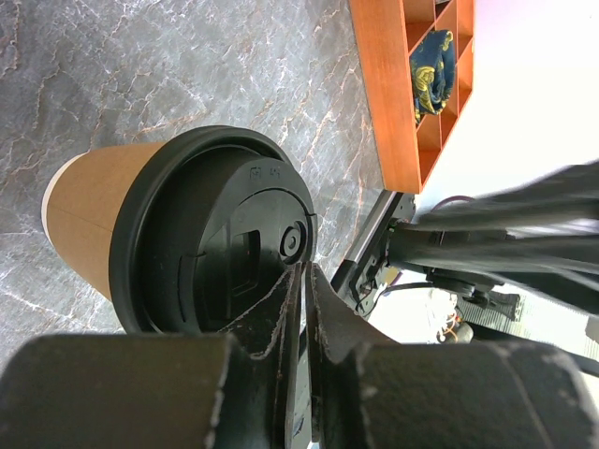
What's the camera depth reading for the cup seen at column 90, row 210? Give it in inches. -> 5.1
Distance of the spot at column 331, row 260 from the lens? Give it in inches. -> 15.8
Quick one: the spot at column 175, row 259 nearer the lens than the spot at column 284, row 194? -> Yes.
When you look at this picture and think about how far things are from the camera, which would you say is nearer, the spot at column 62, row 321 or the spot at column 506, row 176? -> spot at column 62, row 321
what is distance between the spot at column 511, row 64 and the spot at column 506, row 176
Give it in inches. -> 8.8
